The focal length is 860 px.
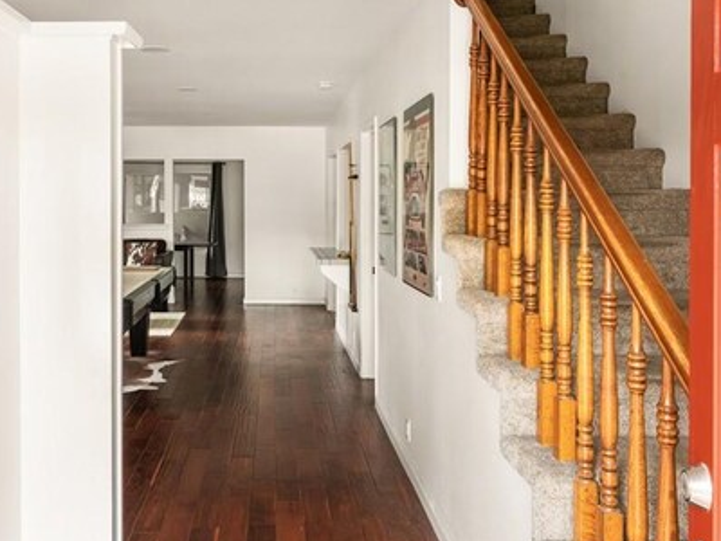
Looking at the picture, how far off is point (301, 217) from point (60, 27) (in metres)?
9.20

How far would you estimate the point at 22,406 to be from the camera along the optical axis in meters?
2.58

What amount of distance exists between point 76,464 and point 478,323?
136cm

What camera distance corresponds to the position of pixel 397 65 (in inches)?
196

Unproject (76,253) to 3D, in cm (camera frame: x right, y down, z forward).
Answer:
(-87, -5, 256)

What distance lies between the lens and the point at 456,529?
11.0 ft

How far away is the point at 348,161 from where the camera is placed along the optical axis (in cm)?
845

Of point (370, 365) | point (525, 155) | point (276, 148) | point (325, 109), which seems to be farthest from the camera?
point (276, 148)

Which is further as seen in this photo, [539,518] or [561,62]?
[561,62]

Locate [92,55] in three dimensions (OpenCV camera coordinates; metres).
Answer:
(-0.81, -0.65, 2.54)

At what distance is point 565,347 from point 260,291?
969 cm

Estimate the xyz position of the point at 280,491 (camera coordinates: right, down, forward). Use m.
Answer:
(-0.39, 1.08, 4.14)

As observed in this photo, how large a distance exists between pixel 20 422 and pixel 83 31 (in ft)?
4.00

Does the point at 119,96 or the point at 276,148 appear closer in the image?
the point at 119,96

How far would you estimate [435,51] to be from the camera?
380cm

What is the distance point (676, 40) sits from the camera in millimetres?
3600

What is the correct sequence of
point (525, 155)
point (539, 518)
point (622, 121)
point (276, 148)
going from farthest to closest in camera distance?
point (276, 148) → point (622, 121) → point (525, 155) → point (539, 518)

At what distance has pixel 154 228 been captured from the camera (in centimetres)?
1256

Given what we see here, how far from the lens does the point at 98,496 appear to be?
8.64ft

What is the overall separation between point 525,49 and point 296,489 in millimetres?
2538

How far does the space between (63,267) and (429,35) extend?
6.96ft

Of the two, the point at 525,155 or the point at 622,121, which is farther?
the point at 622,121

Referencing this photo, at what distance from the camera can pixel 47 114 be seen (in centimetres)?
253
